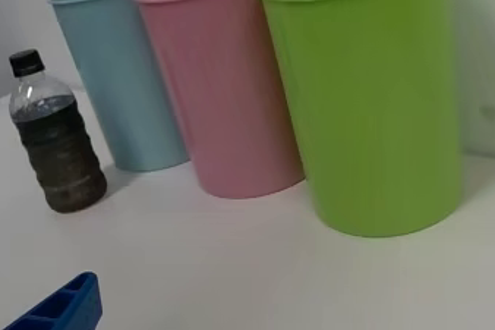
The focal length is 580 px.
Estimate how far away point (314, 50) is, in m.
0.447
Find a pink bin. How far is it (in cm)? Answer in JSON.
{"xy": [227, 78], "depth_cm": 54.6}
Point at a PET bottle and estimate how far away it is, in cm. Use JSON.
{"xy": [54, 141], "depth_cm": 62.5}
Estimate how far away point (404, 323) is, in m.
0.417
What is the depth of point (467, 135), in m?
0.612
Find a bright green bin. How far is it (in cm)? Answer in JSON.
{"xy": [375, 87], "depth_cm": 44.7}
